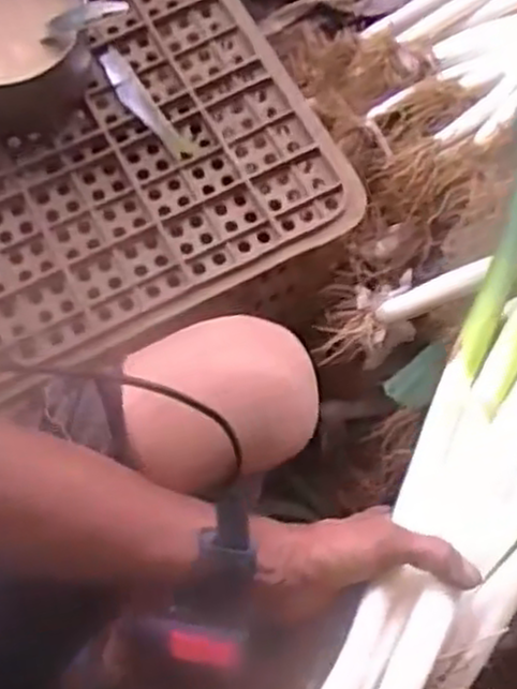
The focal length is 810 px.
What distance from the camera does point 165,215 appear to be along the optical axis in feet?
2.26

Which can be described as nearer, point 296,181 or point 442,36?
point 296,181

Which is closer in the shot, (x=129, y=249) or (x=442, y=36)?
(x=129, y=249)

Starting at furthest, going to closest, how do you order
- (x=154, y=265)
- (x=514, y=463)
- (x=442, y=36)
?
(x=442, y=36)
(x=154, y=265)
(x=514, y=463)

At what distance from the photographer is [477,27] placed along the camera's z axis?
802 mm

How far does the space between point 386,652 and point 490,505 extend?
11.5 cm

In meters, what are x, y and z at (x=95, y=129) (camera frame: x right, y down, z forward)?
(-0.143, -0.191, 0.704)

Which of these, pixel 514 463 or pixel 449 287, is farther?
pixel 449 287

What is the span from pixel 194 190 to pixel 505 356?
0.30 m

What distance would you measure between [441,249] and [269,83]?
218mm

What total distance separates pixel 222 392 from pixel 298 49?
26.93 inches

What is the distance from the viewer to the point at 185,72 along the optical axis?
728 mm

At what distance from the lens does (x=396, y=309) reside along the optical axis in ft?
2.30

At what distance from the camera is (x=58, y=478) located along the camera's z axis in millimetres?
441

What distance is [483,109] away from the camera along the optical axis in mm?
728

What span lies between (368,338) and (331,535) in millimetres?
249

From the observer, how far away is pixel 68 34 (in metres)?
0.62

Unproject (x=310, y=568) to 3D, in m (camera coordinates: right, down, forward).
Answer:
(0.031, 0.134, 0.492)

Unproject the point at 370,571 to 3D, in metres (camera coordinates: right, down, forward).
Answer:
(0.067, 0.136, 0.492)

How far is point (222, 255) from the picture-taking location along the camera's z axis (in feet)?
2.21

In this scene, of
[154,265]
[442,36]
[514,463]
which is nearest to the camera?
[514,463]

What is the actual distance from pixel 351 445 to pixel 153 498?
0.42 meters

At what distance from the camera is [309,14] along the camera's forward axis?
1.04m
